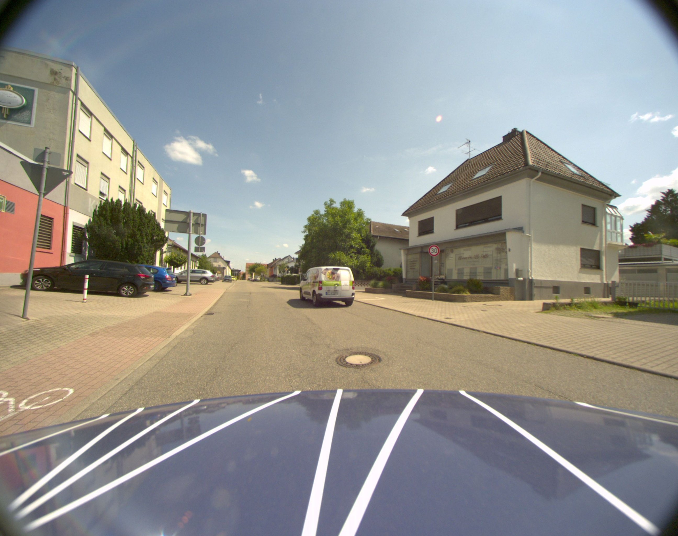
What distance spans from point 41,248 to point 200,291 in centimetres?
746

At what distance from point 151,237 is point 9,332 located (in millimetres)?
12127

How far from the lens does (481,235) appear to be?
1598cm

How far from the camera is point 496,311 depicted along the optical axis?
9577mm

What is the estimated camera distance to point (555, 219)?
14496mm

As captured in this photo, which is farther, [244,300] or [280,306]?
[244,300]

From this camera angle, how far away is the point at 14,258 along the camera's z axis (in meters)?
9.53

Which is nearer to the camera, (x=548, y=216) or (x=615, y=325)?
(x=615, y=325)

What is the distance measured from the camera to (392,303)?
40.6 ft

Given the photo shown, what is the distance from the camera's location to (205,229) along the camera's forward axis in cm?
1384

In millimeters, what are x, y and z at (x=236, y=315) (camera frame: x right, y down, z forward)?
(-4006, 1730, 9176)

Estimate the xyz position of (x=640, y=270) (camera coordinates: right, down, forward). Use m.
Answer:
(30.87, 0.01, 24.44)

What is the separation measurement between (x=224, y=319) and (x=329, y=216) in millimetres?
18516

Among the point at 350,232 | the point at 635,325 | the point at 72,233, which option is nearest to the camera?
the point at 635,325

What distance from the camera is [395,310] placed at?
10.5 m

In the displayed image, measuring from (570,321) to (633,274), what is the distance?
29360mm

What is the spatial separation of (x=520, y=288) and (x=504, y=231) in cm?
329

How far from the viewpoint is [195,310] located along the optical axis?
9872 millimetres

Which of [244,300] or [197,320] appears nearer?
[197,320]

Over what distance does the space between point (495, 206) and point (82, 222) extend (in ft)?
80.7

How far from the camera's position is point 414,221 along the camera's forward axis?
870 inches

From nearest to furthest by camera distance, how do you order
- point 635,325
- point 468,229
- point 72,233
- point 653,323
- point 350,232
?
1. point 635,325
2. point 653,323
3. point 72,233
4. point 468,229
5. point 350,232

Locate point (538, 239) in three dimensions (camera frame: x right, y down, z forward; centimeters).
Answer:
(1149, -178, 1379)
